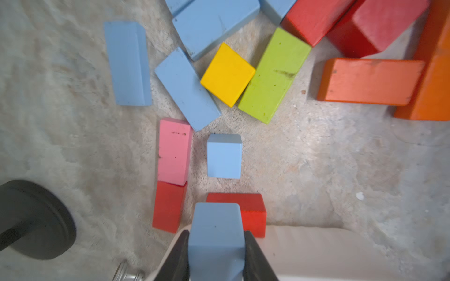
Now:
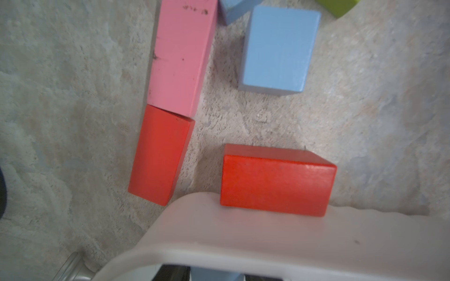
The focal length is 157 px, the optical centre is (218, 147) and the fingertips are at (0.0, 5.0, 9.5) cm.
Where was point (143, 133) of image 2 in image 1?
[157, 194]
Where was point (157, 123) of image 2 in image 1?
[164, 190]
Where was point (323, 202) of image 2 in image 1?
[262, 230]
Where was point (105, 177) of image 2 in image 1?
[136, 216]
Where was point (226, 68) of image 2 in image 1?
[202, 151]
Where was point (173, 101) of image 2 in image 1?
[172, 178]
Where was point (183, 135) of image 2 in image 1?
[180, 195]
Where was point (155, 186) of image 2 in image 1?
[167, 223]
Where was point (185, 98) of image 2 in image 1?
[179, 176]
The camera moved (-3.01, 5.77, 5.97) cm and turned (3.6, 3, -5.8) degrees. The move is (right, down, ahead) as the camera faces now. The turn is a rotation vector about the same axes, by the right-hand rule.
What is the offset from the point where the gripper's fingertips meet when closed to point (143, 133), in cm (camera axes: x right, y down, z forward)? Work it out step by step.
In image 1: (157, 194)
Lens distortion: small, but non-square pixels can throw off triangulation
Estimated depth: about 9.7 cm
Right of the camera = (x - centre x) * depth / focal length = (143 - 218) * 9.7 / 157 = -4.6 cm
Down from the camera = (y - centre y) * depth / focal length = (133 - 147) * 9.7 / 157 = -0.9 cm
From the fingertips = (right, down, depth) - fingertips = (-4.6, -0.9, 9.7) - (0.0, 5.0, 9.5) = (-4.6, -5.9, 0.2) cm
Between the fingers? no
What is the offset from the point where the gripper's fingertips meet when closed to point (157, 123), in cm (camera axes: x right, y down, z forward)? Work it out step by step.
In image 1: (164, 190)
Lens distortion: small, but non-square pixels can throw off triangulation
Estimated depth: about 9.5 cm
Right of the camera = (x - centre x) * depth / focal length = (157 - 218) * 9.5 / 157 = -3.7 cm
Down from the camera = (y - centre y) * depth / focal length = (123 - 147) * 9.5 / 157 = -1.5 cm
From the fingertips = (right, down, depth) - fingertips = (-3.7, -1.5, 9.5) - (0.0, 5.0, 9.5) = (-3.7, -6.5, 0.0) cm
Between the fingers? no
